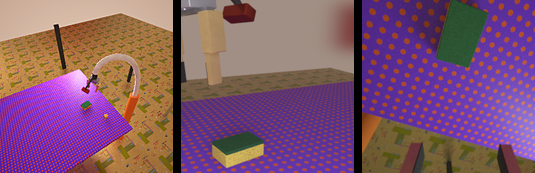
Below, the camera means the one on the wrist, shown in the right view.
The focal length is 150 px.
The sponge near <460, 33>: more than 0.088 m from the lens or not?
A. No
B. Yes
B
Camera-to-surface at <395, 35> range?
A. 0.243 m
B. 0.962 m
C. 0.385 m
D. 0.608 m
A
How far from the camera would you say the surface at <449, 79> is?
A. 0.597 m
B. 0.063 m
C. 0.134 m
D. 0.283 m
D
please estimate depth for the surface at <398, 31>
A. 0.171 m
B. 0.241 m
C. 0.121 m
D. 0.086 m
B
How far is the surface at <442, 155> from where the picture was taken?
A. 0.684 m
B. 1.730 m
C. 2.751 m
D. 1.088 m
B
